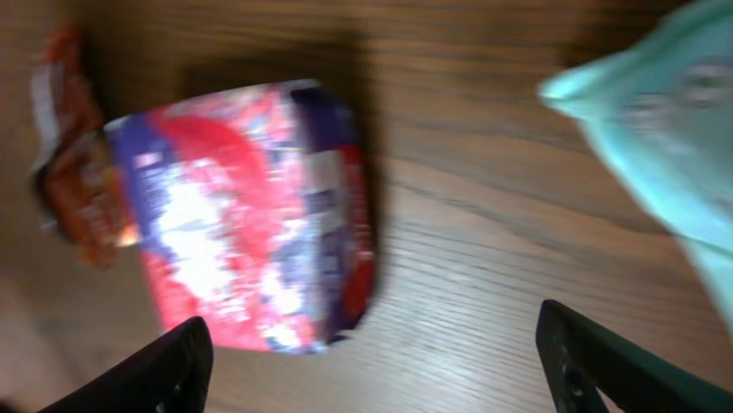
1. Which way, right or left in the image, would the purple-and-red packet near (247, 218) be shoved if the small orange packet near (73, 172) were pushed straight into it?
right
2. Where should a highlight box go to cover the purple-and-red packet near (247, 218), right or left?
left
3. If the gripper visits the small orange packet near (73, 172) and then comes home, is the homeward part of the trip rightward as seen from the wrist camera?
yes
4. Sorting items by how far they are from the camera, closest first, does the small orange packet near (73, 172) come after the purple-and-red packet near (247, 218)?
yes
